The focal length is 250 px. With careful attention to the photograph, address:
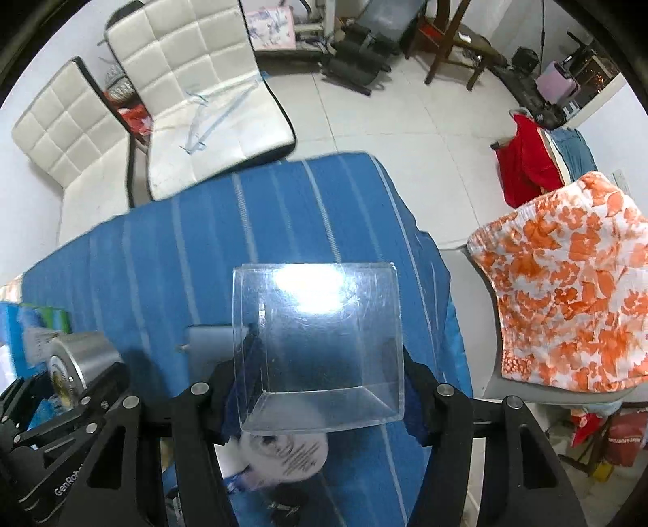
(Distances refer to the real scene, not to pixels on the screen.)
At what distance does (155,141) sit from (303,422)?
2.712 ft

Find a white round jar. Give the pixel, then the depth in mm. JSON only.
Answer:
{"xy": [284, 454], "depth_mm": 151}

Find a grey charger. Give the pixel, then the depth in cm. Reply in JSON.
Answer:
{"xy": [208, 339], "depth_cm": 17.1}

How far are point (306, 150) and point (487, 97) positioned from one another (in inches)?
58.12

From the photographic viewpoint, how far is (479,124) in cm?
109.6

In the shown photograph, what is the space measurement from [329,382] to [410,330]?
0.435ft

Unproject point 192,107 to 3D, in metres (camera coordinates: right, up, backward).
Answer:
(-0.401, 0.526, -0.572)

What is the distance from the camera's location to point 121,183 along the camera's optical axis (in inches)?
20.97

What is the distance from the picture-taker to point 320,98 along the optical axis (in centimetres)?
107.8

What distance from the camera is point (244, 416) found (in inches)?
3.10

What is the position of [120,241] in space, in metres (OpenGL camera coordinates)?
(-0.217, 0.037, -0.204)

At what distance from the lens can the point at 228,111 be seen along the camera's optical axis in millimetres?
568

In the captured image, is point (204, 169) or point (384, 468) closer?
point (384, 468)

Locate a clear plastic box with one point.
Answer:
[319, 345]

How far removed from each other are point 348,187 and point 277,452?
0.752 ft

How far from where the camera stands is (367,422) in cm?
8.0

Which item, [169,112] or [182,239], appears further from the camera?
[169,112]

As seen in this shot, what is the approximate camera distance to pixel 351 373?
0.092 meters

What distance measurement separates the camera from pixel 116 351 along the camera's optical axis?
0.620 ft
